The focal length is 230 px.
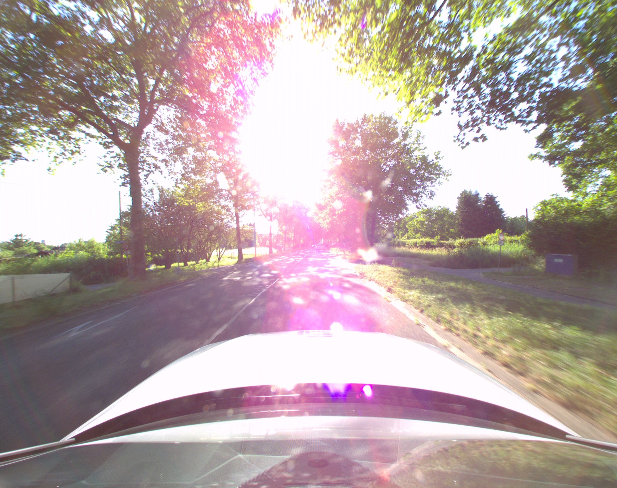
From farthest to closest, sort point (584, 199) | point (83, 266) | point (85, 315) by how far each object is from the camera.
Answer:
1. point (83, 266)
2. point (584, 199)
3. point (85, 315)

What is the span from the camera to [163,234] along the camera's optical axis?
77.9 feet

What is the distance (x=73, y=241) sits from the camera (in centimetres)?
2535

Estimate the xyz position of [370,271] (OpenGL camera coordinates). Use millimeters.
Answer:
(2677, -1331, -10737)

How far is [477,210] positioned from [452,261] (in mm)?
49343

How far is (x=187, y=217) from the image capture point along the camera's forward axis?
27428mm

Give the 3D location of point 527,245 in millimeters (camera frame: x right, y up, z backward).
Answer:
(14904, -183, -16045)

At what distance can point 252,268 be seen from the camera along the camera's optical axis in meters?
15.1

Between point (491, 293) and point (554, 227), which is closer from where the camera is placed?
point (491, 293)

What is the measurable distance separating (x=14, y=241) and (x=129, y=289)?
9164cm

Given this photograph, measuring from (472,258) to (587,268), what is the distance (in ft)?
31.3

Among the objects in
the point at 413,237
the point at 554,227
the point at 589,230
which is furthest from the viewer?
the point at 413,237

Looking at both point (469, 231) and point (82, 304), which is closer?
point (82, 304)

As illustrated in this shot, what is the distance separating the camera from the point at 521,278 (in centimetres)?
1373

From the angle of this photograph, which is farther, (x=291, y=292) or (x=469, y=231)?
(x=469, y=231)

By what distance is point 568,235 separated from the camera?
528 inches

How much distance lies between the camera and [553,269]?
45.3 ft

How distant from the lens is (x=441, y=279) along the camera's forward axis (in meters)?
8.35

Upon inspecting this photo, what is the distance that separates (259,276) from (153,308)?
574 centimetres

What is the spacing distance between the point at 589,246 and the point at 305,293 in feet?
53.2

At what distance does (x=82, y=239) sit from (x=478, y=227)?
75.4m

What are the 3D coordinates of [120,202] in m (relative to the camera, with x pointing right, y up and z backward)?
(-20.07, 4.10, -24.05)

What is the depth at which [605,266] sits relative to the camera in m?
12.0
